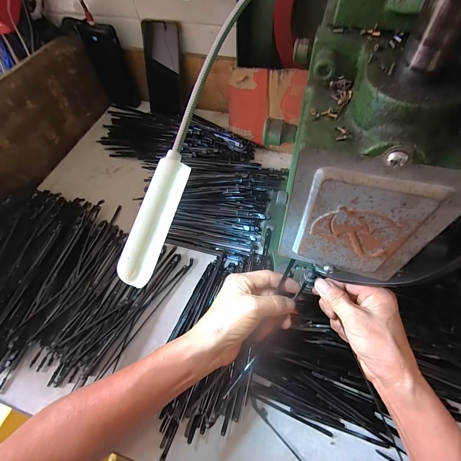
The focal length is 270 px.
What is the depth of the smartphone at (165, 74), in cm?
54.2
